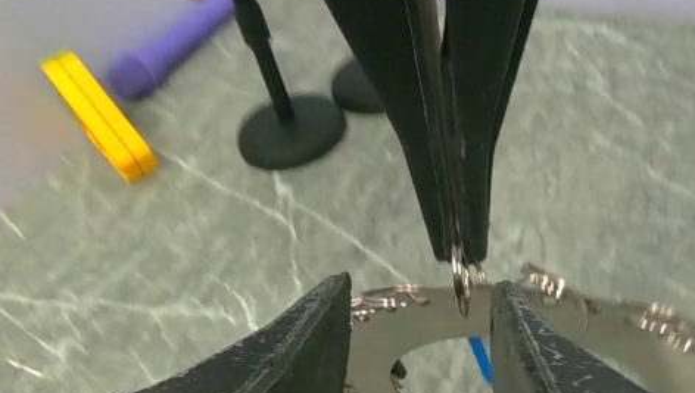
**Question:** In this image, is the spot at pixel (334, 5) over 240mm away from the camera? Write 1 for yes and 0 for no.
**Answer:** 0

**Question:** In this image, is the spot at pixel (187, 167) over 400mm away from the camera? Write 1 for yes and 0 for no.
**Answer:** 1

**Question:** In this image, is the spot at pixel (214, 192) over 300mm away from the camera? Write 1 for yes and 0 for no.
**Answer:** 1

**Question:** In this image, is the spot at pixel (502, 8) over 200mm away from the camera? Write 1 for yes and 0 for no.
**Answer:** 0

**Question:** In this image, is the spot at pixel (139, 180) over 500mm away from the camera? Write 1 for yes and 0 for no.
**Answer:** 1

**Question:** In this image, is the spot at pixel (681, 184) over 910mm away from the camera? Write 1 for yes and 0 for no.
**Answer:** 0

